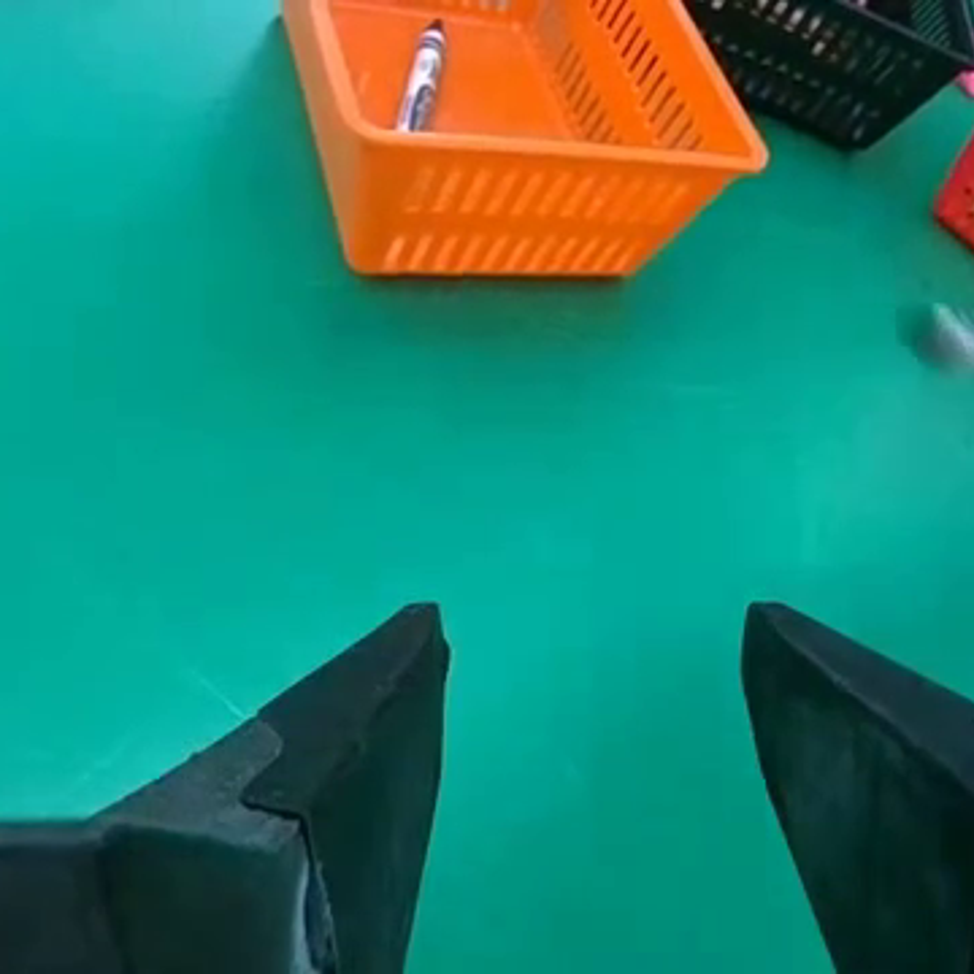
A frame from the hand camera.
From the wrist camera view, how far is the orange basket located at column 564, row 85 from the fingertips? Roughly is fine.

I'd put it at 25 centimetres.

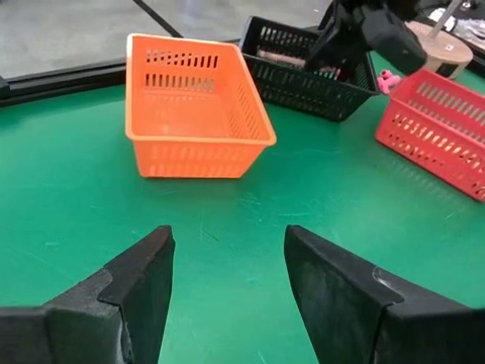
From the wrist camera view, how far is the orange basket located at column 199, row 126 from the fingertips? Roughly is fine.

I'd put it at 24 centimetres.

